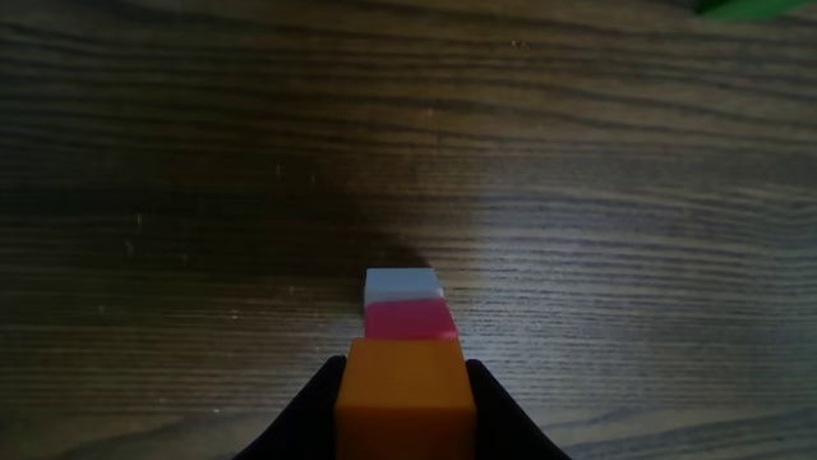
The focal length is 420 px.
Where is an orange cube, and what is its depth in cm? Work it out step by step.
Position in the image: (404, 406)
Opposite edges: (337, 399), (472, 399)
Size in the image = 472 - 337 = 135 px
Actual size ≈ 2.5 cm
Depth = focal length · actual size / size in the image = 420 · 2.5 / 135 = 7.8 cm
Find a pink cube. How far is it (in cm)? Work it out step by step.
Position in the image: (404, 320)
Opposite edges: (365, 319), (452, 319)
Size in the image = 452 - 365 = 87 px
Actual size ≈ 2.5 cm
Depth = focal length · actual size / size in the image = 420 · 2.5 / 87 = 12.1 cm
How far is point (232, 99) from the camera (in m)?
0.15
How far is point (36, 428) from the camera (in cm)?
16.4
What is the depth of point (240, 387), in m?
0.17
